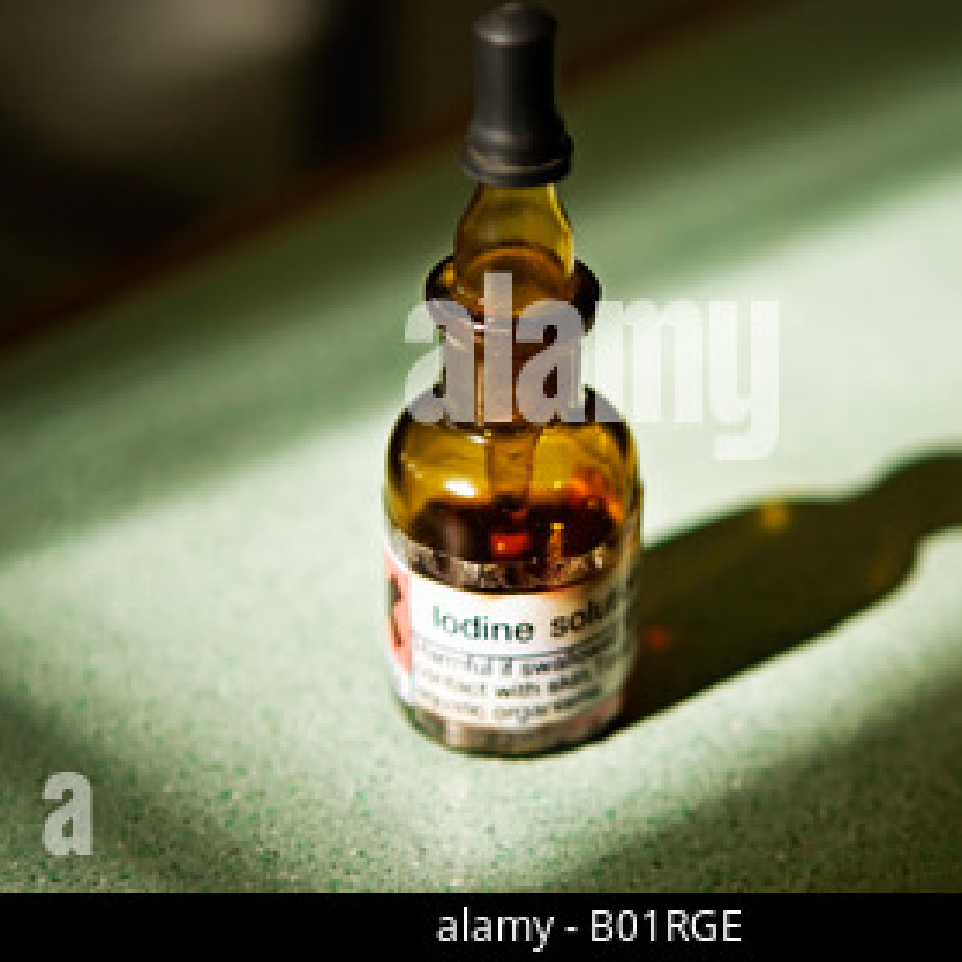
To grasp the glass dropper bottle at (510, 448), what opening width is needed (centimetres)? Somewhere near 4.0 cm.
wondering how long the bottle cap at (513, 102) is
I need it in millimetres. 27 mm.
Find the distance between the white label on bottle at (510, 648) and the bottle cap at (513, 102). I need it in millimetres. Best guess: 93 mm.
